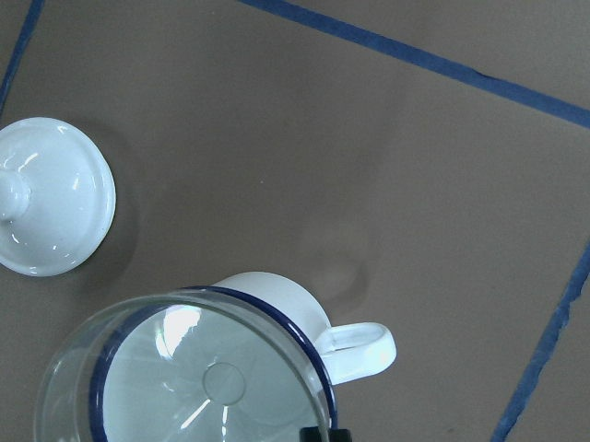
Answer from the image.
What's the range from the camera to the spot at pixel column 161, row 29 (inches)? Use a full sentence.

From the lens, the spot at pixel column 161, row 29 is about 11.0 inches away.

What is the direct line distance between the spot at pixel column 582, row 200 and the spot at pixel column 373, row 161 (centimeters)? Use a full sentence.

The real-world distance between the spot at pixel column 582, row 200 and the spot at pixel column 373, row 161 is approximately 12.0 centimeters.

